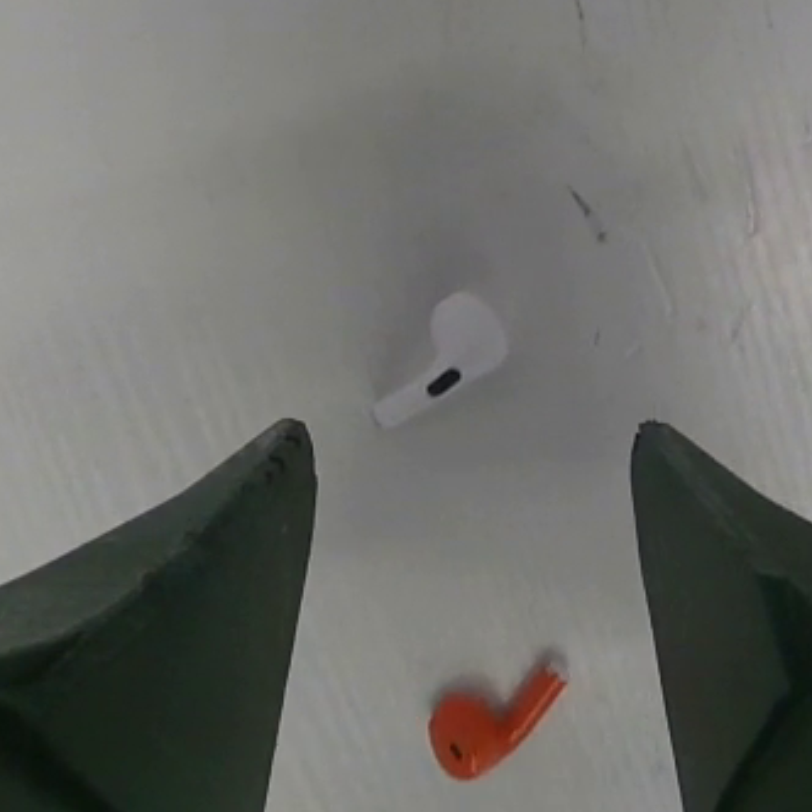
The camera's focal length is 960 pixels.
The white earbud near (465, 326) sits 4 cm from the gripper's fingertips.
